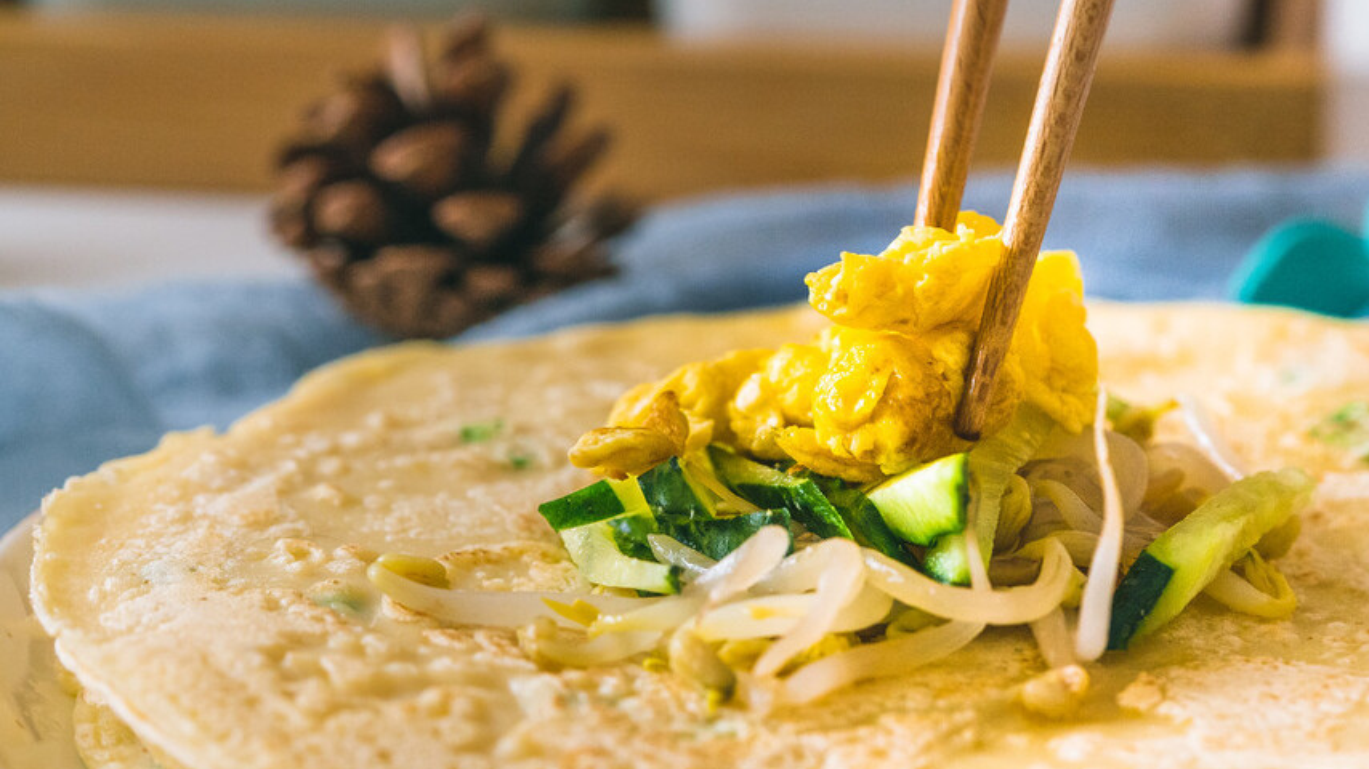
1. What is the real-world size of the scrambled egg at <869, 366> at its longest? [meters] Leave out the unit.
0.061
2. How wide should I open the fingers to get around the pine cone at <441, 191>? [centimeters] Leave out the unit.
5.8
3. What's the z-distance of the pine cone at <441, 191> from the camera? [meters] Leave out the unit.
0.473
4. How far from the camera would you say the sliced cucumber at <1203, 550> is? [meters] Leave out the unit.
0.328
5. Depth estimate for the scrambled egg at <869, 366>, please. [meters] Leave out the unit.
0.330
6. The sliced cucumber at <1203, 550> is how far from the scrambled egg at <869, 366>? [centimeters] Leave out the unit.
4.3
